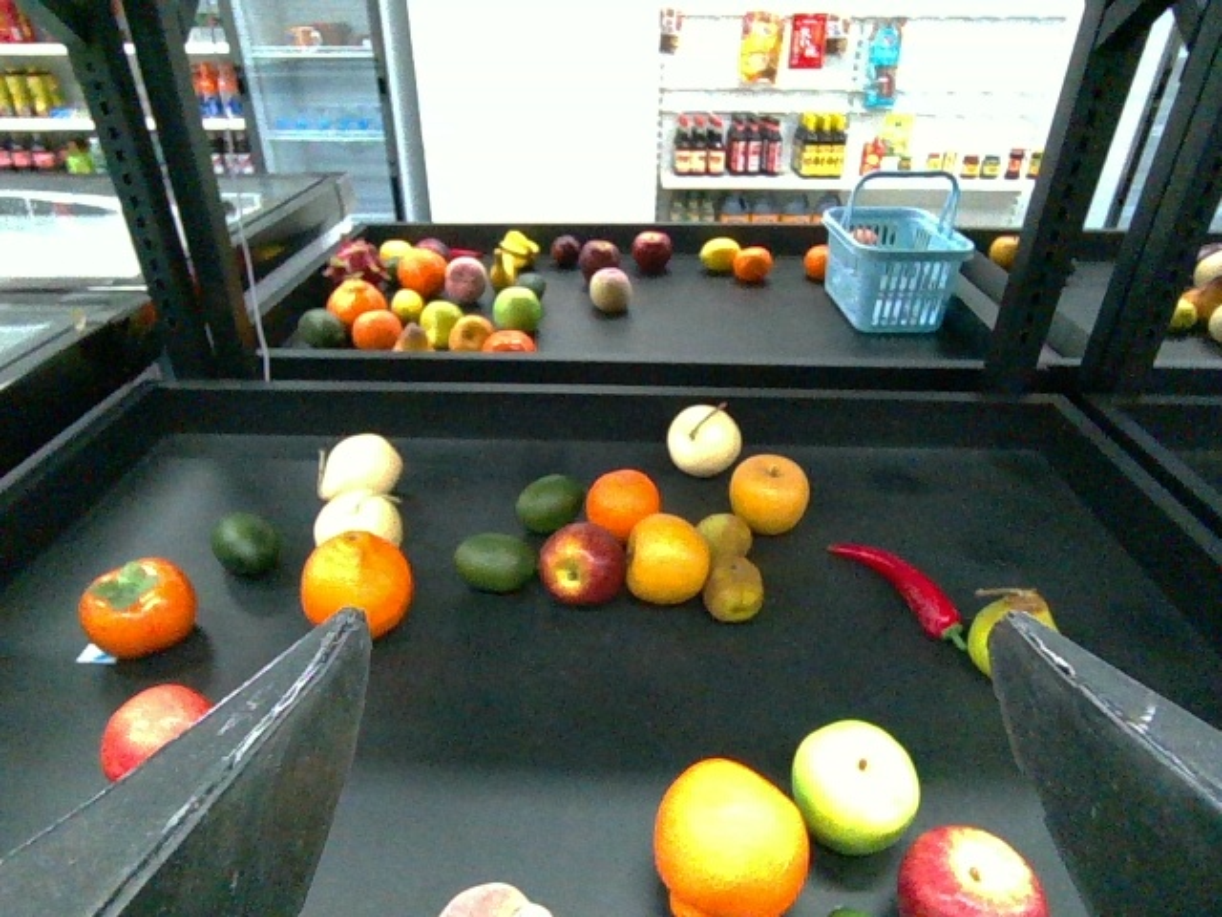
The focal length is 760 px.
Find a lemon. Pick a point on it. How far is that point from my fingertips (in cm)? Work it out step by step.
Where the fingertips would meet: pixel (671, 638), depth: about 10.0 cm
Lemon: pixel (667, 558), depth: about 69.8 cm
Forward = object depth - fingertip depth = 69.8 - 10.0 = 59.8 cm
Right of the fingertips: about 4.3 cm
Down from the fingertips: about 6.1 cm
Distance = sqrt(forward^2 + right^2 + down^2) = sqrt(59.8^2 + 4.3^2 + 6.1^2) = 60.3 cm
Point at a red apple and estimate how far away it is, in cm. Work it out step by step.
Position in the image: (583, 562)
Opposite edges: (539, 563), (625, 563)
Size in pixels = 625 - 539 = 86 px
Actual size: about 8.0 cm
Depth = focal length * actual size / size in pixels = 760 * 8.0 / 86 = 70.7 cm
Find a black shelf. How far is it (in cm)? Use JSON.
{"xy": [573, 705], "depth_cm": 62.1}
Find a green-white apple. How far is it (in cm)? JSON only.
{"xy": [856, 784], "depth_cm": 49.1}
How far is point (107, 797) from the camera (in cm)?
6.5
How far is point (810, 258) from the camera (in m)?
1.633
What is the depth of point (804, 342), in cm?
133.0
